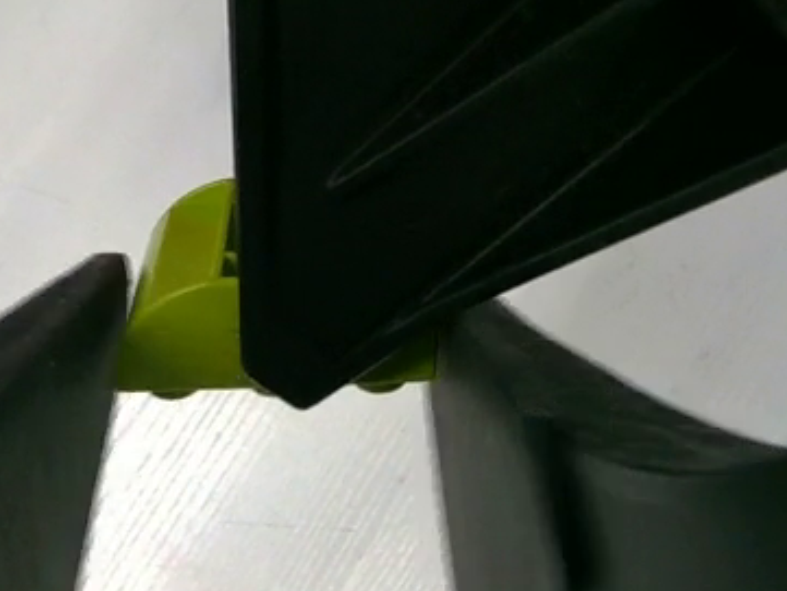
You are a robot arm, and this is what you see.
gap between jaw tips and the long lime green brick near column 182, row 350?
32 millimeters, roughly.
